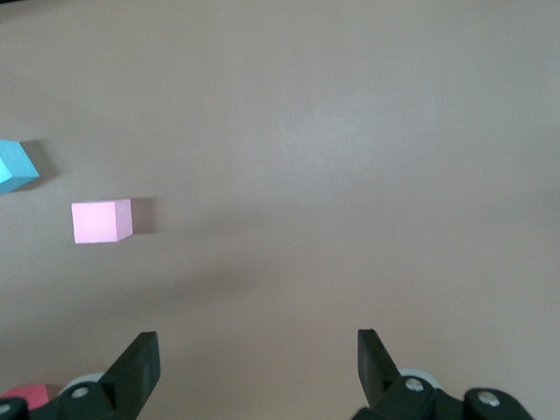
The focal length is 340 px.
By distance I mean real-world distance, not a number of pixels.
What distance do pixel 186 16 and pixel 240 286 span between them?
438 millimetres

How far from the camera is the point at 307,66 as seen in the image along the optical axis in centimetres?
53.4

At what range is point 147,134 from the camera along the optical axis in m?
0.537

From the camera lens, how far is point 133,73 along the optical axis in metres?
0.527

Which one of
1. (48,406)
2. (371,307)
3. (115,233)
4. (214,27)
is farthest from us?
(371,307)

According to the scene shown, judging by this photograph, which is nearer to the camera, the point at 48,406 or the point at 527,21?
the point at 48,406

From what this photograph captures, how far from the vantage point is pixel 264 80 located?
21.04 inches

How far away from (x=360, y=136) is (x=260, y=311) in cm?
33.4

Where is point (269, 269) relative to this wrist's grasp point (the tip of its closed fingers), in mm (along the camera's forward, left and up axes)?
(400, 11, -36)

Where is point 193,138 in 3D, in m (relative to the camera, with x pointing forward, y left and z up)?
(0.540, 0.141, 0.116)

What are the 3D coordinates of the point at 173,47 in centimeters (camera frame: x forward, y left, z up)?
(52.5, 16.9, 25.6)

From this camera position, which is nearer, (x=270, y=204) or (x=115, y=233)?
(x=115, y=233)

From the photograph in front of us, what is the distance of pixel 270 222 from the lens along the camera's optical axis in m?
0.557

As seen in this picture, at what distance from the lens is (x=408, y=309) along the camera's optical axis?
57.8 cm

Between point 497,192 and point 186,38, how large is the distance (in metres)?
0.563

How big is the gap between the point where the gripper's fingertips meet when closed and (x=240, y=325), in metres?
0.434

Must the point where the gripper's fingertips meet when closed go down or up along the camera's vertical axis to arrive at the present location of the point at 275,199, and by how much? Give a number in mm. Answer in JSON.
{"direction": "up", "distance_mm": 78}

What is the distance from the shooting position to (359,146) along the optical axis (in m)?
0.549

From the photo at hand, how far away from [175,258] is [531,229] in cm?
60.2

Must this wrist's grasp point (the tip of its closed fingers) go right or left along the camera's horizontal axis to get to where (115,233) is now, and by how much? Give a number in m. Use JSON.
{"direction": "left", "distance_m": 0.231}

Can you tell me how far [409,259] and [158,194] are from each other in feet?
1.404

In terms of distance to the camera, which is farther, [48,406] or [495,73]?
[495,73]

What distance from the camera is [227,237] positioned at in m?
0.557

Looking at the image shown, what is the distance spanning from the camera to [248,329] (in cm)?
57.3

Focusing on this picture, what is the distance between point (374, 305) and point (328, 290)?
0.084m

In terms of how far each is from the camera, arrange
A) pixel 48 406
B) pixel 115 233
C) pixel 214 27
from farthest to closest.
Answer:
pixel 214 27 → pixel 115 233 → pixel 48 406

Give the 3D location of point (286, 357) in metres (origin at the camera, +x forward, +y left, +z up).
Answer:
(0.580, -0.008, -0.251)
